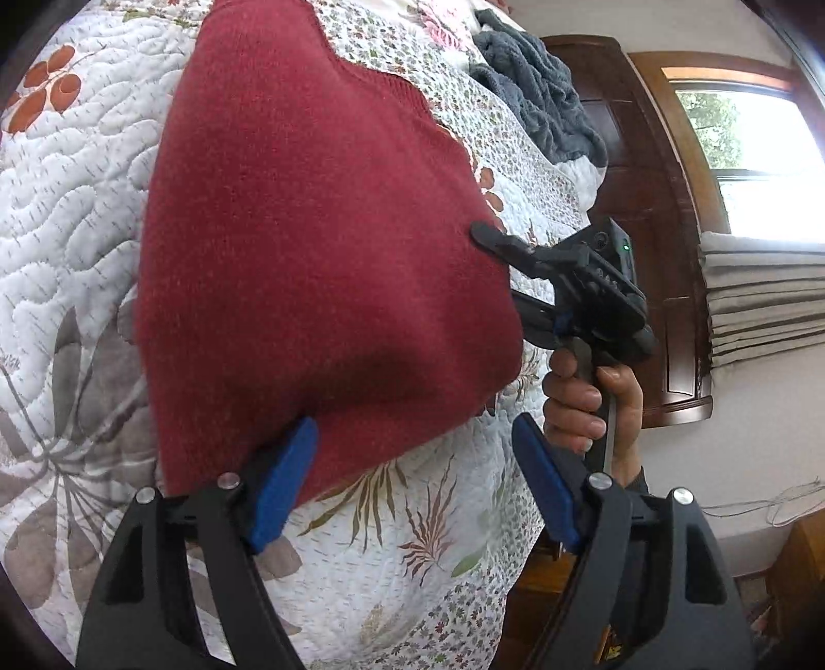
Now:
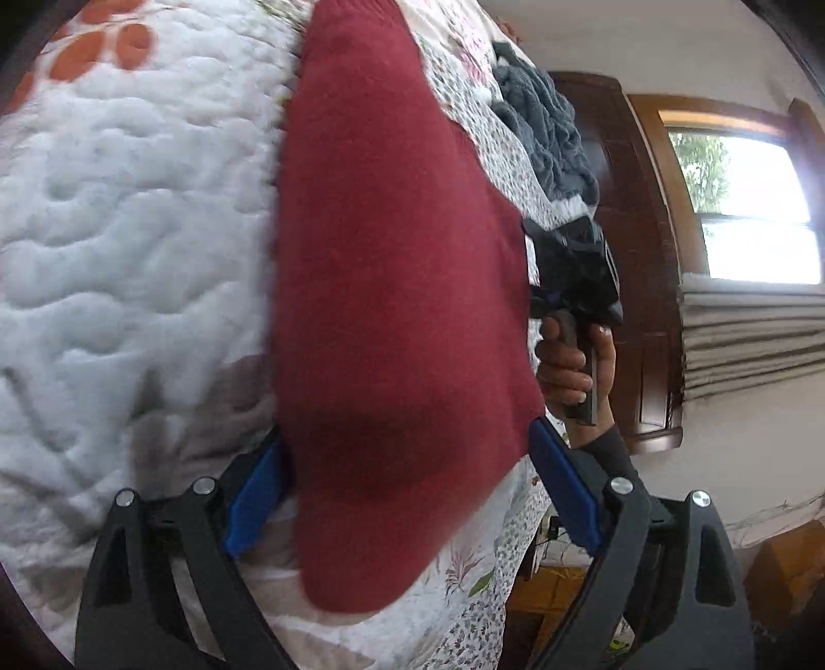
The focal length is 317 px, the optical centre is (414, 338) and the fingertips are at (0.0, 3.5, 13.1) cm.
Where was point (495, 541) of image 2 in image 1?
[478, 519]
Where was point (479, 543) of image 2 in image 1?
[455, 519]
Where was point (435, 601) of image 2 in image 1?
[380, 575]
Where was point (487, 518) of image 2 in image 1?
[460, 491]
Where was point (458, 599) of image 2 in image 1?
[437, 578]
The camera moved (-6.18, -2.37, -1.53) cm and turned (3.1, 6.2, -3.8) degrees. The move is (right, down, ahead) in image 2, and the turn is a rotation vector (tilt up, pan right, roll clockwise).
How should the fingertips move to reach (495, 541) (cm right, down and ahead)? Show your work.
Match in image 1: (478, 519)
Lens distortion: too large to triangulate
Estimated depth ≈ 27.3 cm
Right of the camera ≈ 8.4 cm
Down from the camera ≈ 21.1 cm
From the fingertips = (right, down, depth) − fingertips = (8.4, 21.1, 27.3) − (0.0, 3.5, 13.1) = (8.4, 17.6, 14.2) cm
Is that point where the fingertips would close? no
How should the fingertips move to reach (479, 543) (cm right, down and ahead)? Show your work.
Match in image 1: (455, 519)
Lens distortion: too large to triangulate
Estimated depth ≈ 24.3 cm
Right of the camera ≈ 6.1 cm
Down from the camera ≈ 18.9 cm
From the fingertips = (right, down, depth) − fingertips = (6.1, 18.9, 24.3) − (0.0, 3.5, 13.1) = (6.1, 15.4, 11.2) cm
Is that point where the fingertips would close? no
